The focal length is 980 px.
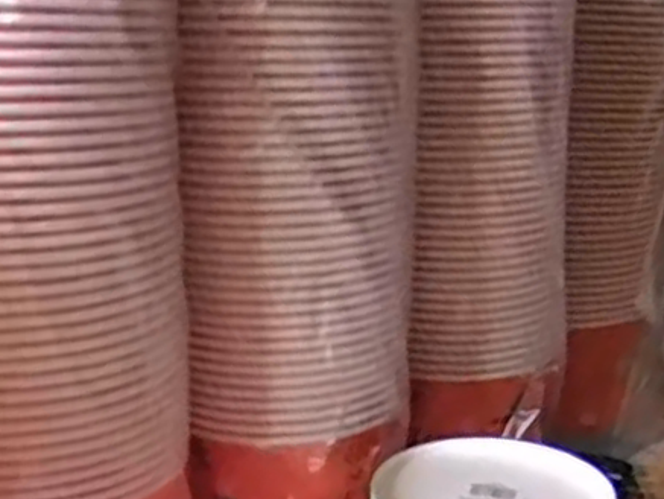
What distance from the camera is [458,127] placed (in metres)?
0.663

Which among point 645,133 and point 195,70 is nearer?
point 195,70

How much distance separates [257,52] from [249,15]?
0.020 m

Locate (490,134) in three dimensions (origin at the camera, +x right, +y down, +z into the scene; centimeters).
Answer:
(10.8, -7.9, 67.1)

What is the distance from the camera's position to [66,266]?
0.477 metres

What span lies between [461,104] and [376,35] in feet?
0.368

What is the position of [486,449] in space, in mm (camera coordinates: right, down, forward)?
(93, 120, 587)

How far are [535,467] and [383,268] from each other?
0.148m

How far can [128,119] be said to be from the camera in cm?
48.3

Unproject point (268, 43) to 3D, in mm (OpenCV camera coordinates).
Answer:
(-34, -112, 536)

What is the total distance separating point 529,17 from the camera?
0.656 meters

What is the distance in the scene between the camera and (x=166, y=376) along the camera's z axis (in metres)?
0.535

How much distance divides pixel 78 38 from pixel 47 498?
0.229m

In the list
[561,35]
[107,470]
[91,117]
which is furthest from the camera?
[561,35]

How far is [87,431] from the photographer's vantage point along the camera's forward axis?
50.5 cm

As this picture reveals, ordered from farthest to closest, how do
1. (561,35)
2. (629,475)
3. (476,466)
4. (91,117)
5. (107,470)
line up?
1. (629,475)
2. (561,35)
3. (476,466)
4. (107,470)
5. (91,117)

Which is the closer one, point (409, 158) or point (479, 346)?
point (409, 158)

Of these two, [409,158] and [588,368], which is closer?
[409,158]

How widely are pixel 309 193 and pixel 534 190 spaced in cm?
20.0

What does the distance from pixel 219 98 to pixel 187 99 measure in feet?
0.063

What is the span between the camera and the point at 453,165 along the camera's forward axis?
671 millimetres

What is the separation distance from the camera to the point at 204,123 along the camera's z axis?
552 mm

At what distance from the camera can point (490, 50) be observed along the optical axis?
65.3cm
